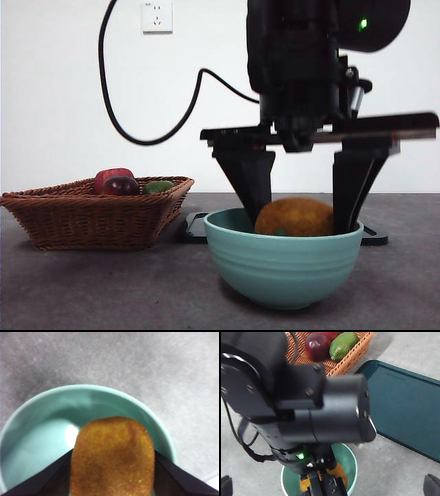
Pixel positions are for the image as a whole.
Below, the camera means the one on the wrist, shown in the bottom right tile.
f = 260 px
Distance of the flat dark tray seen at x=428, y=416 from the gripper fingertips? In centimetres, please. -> Looks like 40 cm.
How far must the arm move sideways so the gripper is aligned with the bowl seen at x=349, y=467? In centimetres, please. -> Around 3 cm right.
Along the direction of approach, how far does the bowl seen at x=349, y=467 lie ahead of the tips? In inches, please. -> That'd be 10 in.
